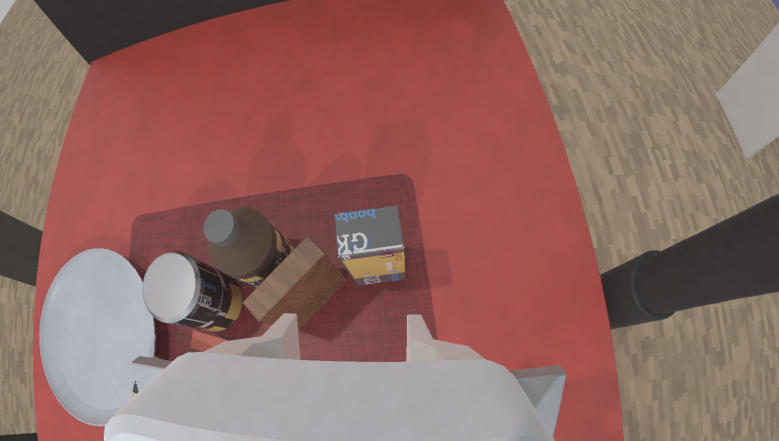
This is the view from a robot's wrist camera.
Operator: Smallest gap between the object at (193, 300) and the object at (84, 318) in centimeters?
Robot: 4.7
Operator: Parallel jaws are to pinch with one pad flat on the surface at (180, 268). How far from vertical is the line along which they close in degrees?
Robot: 0
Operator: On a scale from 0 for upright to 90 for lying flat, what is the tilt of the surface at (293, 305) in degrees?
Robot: 0
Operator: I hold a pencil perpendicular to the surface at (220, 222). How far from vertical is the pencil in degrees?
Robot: 0
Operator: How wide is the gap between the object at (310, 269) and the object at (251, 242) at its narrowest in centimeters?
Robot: 2.1
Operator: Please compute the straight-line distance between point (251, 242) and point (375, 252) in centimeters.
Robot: 11.5
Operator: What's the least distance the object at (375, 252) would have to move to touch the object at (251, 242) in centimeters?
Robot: 6.6
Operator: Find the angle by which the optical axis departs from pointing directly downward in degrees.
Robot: 20
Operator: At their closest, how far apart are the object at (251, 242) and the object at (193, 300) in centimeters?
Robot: 1.5
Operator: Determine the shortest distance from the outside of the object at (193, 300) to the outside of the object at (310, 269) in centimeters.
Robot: 5.5
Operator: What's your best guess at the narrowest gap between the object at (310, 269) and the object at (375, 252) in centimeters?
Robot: 1.2
